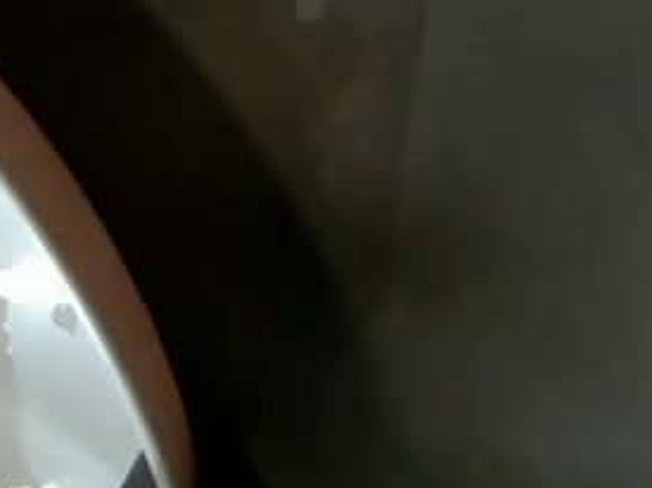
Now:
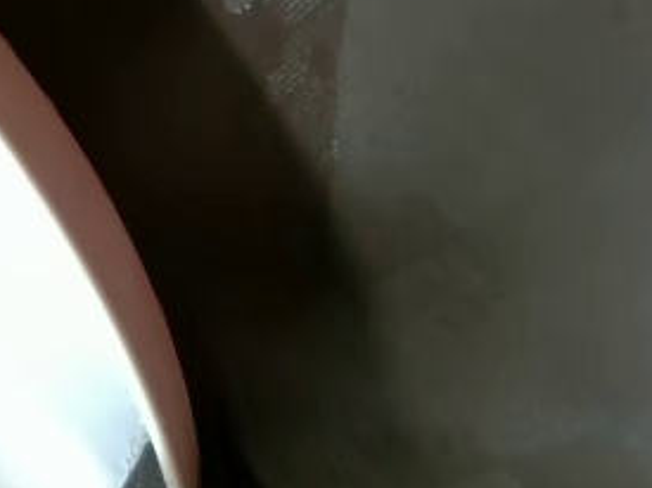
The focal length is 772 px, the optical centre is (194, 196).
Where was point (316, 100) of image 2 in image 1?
[387, 114]
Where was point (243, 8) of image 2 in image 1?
[315, 18]
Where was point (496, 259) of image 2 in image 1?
[566, 279]
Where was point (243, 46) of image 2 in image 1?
[313, 57]
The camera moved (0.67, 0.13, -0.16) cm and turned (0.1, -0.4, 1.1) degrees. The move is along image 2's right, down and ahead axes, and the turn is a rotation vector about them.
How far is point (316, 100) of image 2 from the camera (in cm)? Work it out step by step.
In image 1: (387, 114)
Lens distortion: small
With the camera's turn undone = (387, 114) rotated by (-0.1, 0.4, -1.1) degrees = (391, 111)
Disparity in x = 391 − 316 = 75 px
Pixels from centre = 391 − 194 = 197 px
Depth = (focal length × move right − pixels from centre × move ahead) ÷ disparity = (772 × 0.67 − 197 × (-0.16)) ÷ 75 = (517.24 − (-31.52)) ÷ 75 = 548.76 ÷ 75 = 7.3 cm
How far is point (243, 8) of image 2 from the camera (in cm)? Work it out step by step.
In image 1: (315, 18)
Lens distortion: small
With the camera's turn undone = (315, 18) rotated by (-0.1, 0.4, -1.1) degrees = (317, 17)
Disparity in x = 317 − 243 = 74 px
Pixels from centre = 317 − 194 = 123 px
Depth = (focal length × move right − pixels from centre × move ahead) ÷ disparity = (772 × 0.67 − 123 × (-0.16)) ÷ 74 = (517.24 − (-19.68)) ÷ 74 = 536.92 ÷ 74 = 7.3 cm
